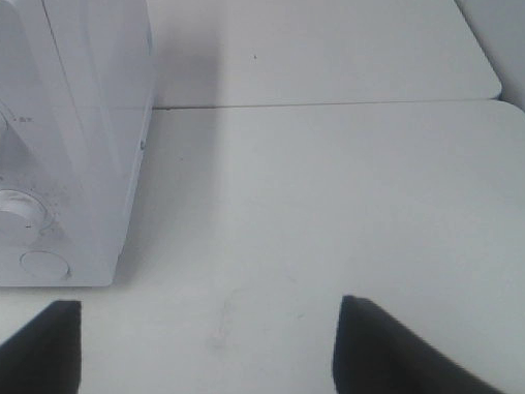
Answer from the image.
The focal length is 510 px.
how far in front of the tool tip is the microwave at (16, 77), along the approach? About 17.4 centimetres.
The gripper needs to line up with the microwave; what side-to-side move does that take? Left by 9.6 centimetres.
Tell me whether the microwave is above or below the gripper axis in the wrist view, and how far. Up by 3.6 centimetres.
